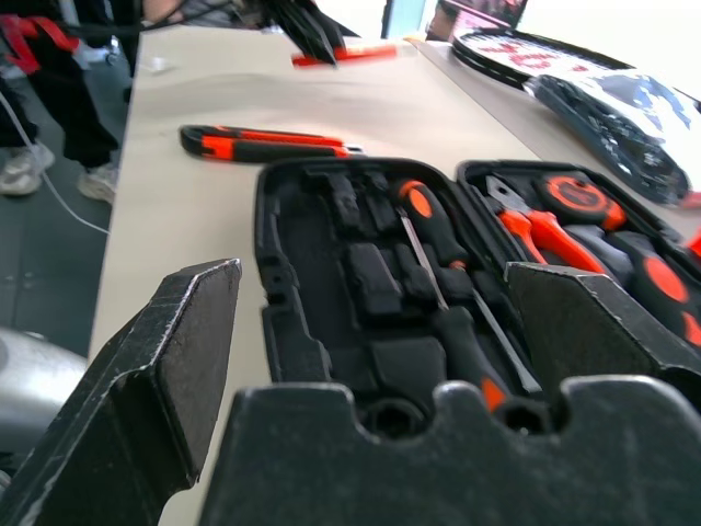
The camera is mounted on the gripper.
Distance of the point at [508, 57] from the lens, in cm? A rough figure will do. 59 cm.
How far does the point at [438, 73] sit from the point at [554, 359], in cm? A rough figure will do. 64 cm.
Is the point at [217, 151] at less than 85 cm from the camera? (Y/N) Y.
